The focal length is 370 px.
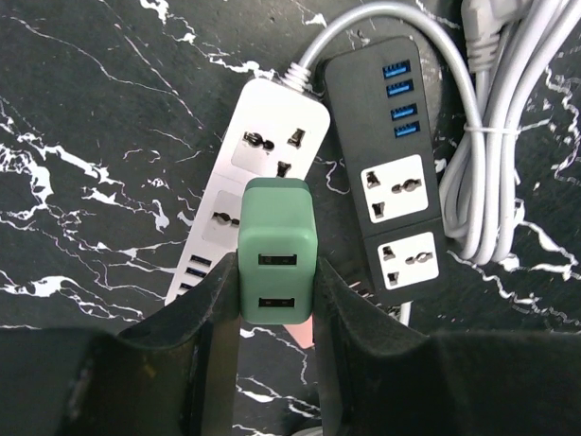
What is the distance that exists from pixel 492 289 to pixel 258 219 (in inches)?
9.15

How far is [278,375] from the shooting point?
0.301 m

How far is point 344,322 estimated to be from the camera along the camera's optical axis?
0.267ft

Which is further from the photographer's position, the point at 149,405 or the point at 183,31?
the point at 183,31

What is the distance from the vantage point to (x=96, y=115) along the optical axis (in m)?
0.216

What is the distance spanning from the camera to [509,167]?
7.81 inches

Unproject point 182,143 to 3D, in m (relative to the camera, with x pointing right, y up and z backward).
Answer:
(-0.066, 0.045, -0.224)

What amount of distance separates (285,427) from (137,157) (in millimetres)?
262

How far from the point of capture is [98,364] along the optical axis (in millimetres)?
33

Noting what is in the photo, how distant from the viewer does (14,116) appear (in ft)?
0.701

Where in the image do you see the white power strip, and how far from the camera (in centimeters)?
[272, 144], 19.7 centimeters

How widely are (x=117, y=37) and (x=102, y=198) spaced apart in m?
0.098

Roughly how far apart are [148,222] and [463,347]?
238 mm

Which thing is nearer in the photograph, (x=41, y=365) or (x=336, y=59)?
(x=41, y=365)

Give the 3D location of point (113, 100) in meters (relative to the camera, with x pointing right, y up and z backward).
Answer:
(-0.104, 0.068, -0.213)

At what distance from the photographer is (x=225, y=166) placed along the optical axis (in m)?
0.200

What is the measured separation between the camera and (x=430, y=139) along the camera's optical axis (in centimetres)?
19.9

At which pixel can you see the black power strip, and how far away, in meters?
(388, 130), 0.196 meters

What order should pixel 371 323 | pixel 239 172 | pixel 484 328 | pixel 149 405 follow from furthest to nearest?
pixel 484 328
pixel 239 172
pixel 371 323
pixel 149 405

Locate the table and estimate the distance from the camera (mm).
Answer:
(101, 130), 219 mm

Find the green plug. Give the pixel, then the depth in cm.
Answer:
(277, 210), 12.6 cm
